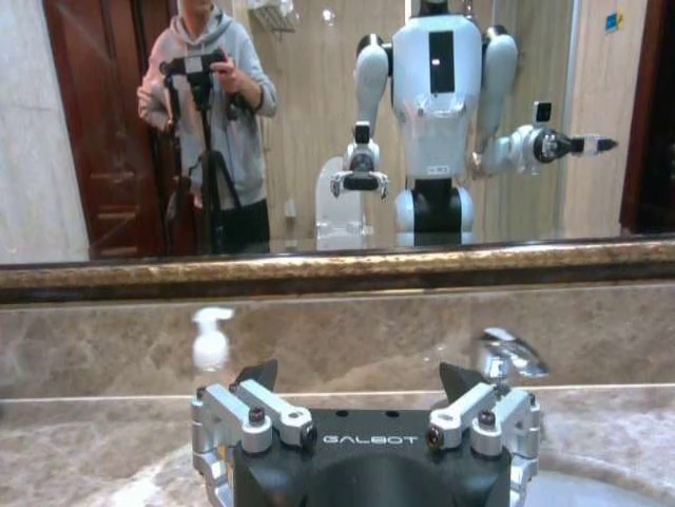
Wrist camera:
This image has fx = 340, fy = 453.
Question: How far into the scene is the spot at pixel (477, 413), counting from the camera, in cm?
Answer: 12.7 centimeters

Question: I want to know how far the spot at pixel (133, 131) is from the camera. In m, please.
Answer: 1.680 meters

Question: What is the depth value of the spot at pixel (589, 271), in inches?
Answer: 18.5 inches

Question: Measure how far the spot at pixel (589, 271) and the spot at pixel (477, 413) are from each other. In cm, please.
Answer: 45.2 centimeters

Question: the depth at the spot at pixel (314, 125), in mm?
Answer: 2687 millimeters

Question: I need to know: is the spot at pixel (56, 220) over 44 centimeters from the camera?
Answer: yep

